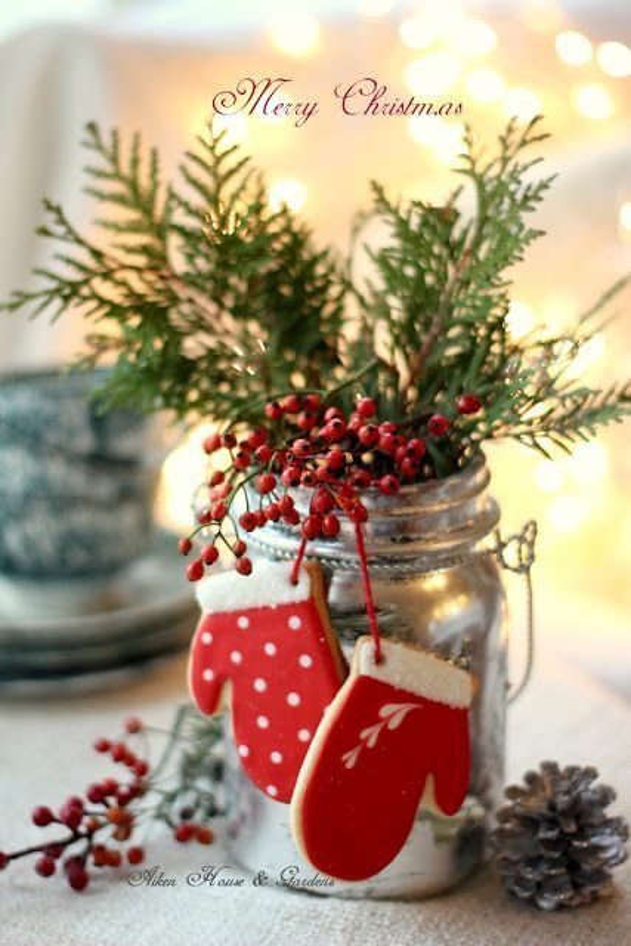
So which is larger, the mitten-shaped cookie at (383, 759) or else the white icing cuff at (415, 671)? the mitten-shaped cookie
How wide is the glass mason jar from the gripper's point of view, in centimeters? 10.8 cm
Give the true size of the red mitten cookie with white polka dots at (266, 665) along its longest axis. Measure in centimeters. 9.0 cm
In this picture, how far from the camera is the red mitten cookie with white polka dots at (266, 665), in centimeters? 76.9 cm
Is the mitten-shaped cookie at (383, 759) small enough across to fit a 9 cm opening? yes
Can the hand, opened 2.9 cm, get around the red mitten cookie with white polka dots at (266, 665)? no
